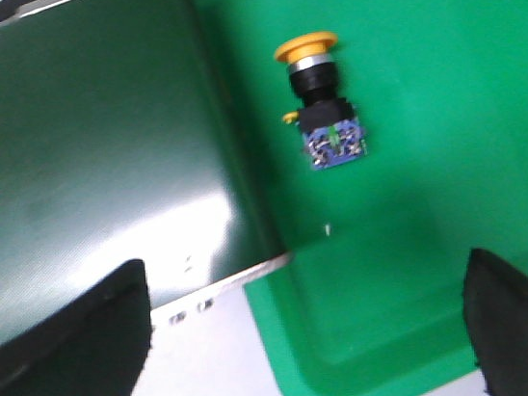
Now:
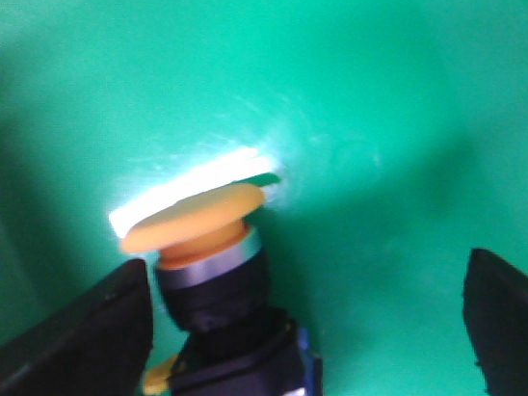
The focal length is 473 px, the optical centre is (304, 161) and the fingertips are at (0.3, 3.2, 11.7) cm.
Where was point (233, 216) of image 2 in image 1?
[321, 37]
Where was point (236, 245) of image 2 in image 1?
[322, 55]
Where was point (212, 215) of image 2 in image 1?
[312, 36]
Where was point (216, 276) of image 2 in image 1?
[313, 65]
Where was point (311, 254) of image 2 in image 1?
[357, 83]
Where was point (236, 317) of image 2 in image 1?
[323, 86]
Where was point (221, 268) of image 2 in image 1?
[315, 62]
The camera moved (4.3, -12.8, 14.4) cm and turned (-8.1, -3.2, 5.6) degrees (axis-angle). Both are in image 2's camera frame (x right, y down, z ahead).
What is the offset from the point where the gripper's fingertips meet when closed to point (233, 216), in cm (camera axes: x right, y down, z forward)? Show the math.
In image 1: (321, 37)
Lens distortion: small
With the camera's turn undone = (321, 37) rotated by (8.1, 3.2, -5.6) degrees = (333, -41)
Parallax in y = -41 - 216 = -257 px
Pixels from centre = -41 - 161 = -202 px
Depth = (focal length * move down - pixels from centre * move ahead) / parallax = (473 * (-12.8) - (-202) * 14.4) / (-257) = (-6054.4 - (-2908.8)) / (-257) = -3145.6 / (-257) = 12.2 cm
Right of the camera = (x - centre x) * depth / focal length = (233 - 304) * 12.2 / 473 = -1.8 cm
Down from the camera = (y - centre y) * depth / focal length = (216 - 161) * 12.2 / 473 = 1.4 cm
From the fingertips = (right, down, depth) - fingertips = (-1.8, 1.4, 12.2) - (0.3, 3.2, 11.7) = (-2.1, -1.8, 0.5) cm
If I closed now, would that point be between the fingertips? maybe
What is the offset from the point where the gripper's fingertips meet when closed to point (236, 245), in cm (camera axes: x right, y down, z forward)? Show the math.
In image 1: (322, 55)
Lens distortion: small
With the camera's turn undone = (322, 55) rotated by (8.1, 3.2, -5.6) degrees = (336, -21)
Parallax in y = -21 - 245 = -266 px
Pixels from centre = -21 - 161 = -182 px
Depth = (focal length * move down - pixels from centre * move ahead) / parallax = (473 * (-12.8) - (-182) * 14.4) / (-266) = (-6054.4 - (-2620.8)) / (-266) = -3433.6 / (-266) = 12.9 cm
Right of the camera = (x - centre x) * depth / focal length = (236 - 304) * 12.9 / 473 = -1.9 cm
Down from the camera = (y - centre y) * depth / focal length = (245 - 161) * 12.9 / 473 = 2.3 cm
From the fingertips = (right, down, depth) - fingertips = (-1.9, 2.3, 12.9) - (0.3, 3.2, 11.7) = (-2.2, -0.9, 1.2) cm
If I closed now, would that point be between the fingertips? maybe
